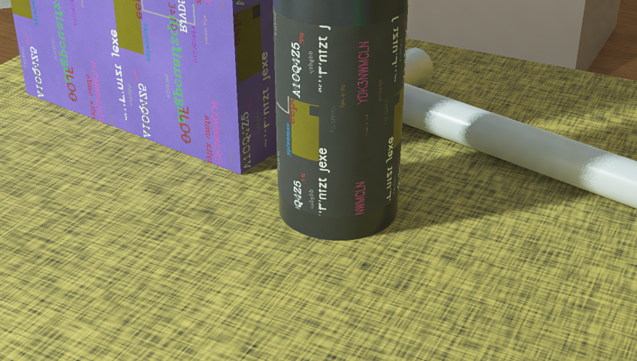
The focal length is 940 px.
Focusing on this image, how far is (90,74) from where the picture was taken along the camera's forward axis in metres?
0.602

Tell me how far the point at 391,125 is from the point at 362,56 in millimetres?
47

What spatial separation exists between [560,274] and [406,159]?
137mm

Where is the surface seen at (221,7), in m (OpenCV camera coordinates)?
(-0.053, -0.094, 0.509)

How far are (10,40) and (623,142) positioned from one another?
2.361 metres

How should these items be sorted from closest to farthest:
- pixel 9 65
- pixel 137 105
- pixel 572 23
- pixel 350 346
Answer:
pixel 350 346 < pixel 137 105 < pixel 9 65 < pixel 572 23

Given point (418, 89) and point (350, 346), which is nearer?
point (350, 346)

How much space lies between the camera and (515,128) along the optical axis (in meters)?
0.555

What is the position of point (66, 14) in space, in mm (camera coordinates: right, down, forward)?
(-159, -104, 591)

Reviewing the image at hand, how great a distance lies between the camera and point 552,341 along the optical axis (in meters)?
0.427

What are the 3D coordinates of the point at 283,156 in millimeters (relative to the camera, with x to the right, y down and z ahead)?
(-18, -13, 491)

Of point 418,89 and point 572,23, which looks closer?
point 418,89

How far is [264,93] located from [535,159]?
0.163 metres

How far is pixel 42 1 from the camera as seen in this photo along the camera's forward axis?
600 mm

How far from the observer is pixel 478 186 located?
1.791 feet

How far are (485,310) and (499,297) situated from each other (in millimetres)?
14

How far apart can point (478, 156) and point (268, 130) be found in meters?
0.130

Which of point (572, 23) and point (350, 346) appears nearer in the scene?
point (350, 346)

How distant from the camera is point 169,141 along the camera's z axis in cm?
58.3

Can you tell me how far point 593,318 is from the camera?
0.441 metres

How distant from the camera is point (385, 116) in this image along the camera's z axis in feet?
1.541

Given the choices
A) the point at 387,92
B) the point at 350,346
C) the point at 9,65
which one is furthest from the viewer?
the point at 9,65

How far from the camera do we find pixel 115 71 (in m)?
0.586
